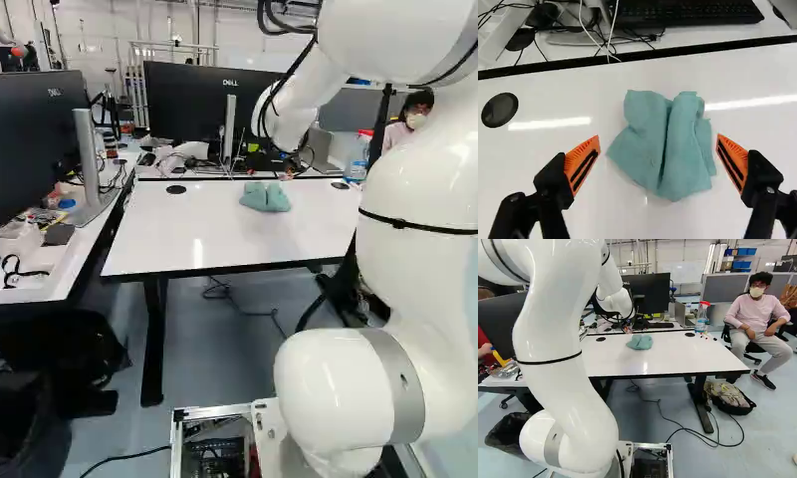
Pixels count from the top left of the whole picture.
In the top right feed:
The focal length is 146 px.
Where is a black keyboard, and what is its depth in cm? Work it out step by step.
Pixel: (685, 11)
Opposite edges: (618, 13), (759, 11)
Apparent span = √((759 - 618)² + (13 - 11)²) = 141 px
Physical span ≈ 41.7 cm
Depth = focal length × physical span / apparent span = 146 × 41.7 / 141 = 43.2 cm
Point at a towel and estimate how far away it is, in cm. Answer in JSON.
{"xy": [668, 150], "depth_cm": 28.0}
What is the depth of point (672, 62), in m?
0.39
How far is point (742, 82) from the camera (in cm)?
37.0
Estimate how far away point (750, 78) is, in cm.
37.4
